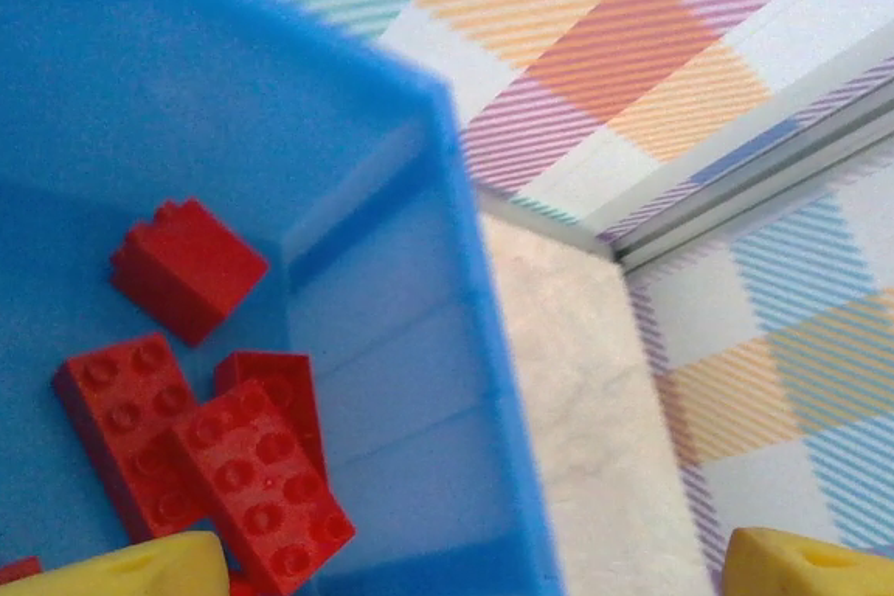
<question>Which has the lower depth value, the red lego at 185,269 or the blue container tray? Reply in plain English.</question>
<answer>The blue container tray is closer to the camera.</answer>
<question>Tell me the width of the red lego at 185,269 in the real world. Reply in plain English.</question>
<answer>About 4.4 centimeters.</answer>
